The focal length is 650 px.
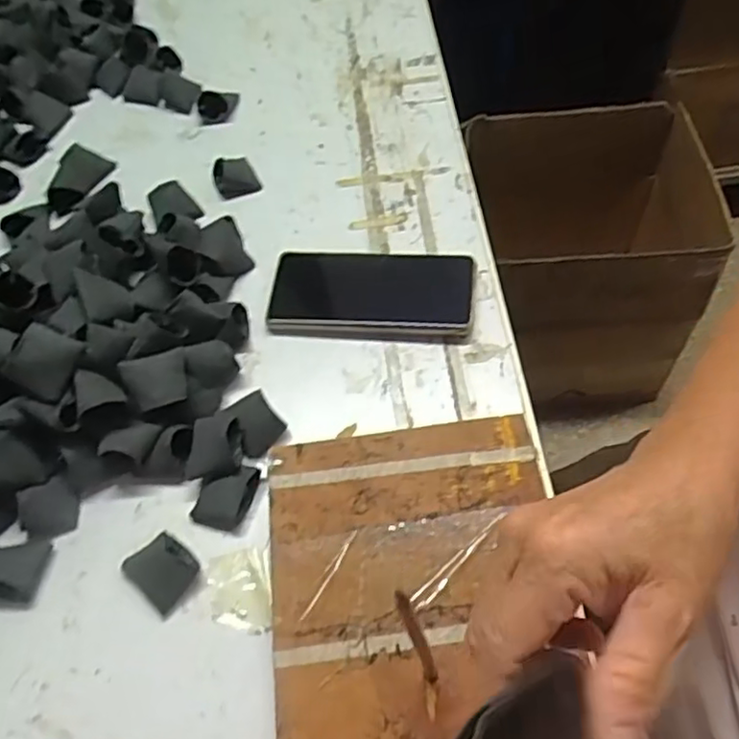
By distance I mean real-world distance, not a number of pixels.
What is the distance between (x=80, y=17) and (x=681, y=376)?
119.7cm

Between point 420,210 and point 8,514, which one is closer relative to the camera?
point 8,514

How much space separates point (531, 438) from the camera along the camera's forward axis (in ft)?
1.452

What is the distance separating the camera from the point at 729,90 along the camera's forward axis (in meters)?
1.189

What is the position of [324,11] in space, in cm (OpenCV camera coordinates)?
(-5.1, -41.1, 74.2)

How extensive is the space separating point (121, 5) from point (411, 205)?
46.4cm

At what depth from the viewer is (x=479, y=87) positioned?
1379mm

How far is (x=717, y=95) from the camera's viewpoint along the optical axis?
3.915 feet

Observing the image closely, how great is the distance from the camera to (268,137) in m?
0.640

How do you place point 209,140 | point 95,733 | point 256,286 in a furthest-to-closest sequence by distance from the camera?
point 209,140 → point 256,286 → point 95,733

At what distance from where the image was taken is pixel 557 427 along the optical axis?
1276 mm

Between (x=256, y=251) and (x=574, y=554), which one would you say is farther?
(x=256, y=251)

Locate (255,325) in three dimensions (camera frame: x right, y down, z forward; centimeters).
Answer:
(-9.1, -3.5, 52.2)

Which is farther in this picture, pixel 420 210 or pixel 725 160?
pixel 725 160

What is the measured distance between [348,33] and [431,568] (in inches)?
23.76

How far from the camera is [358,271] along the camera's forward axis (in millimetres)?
533

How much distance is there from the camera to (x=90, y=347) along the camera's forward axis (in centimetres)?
44.1

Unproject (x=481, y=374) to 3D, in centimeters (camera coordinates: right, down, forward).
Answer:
(8.4, 0.4, 48.3)

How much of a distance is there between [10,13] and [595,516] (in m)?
0.848

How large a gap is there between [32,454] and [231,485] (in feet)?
0.443

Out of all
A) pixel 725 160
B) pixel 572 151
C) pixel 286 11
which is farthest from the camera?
pixel 725 160

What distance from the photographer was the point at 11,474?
433 millimetres

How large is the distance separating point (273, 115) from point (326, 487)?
412mm
